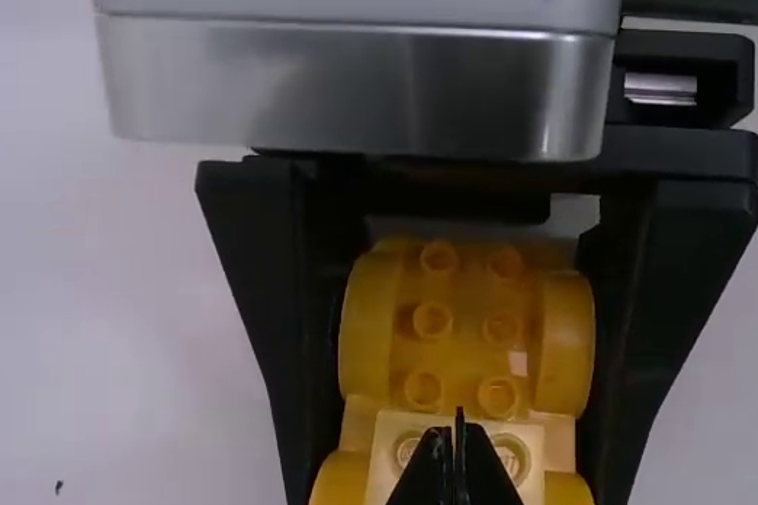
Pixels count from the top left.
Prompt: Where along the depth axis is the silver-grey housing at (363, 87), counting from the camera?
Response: About 5.0 centimetres.

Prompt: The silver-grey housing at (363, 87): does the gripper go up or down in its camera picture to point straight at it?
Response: Up.

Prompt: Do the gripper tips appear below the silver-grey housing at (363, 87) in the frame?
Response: Yes.

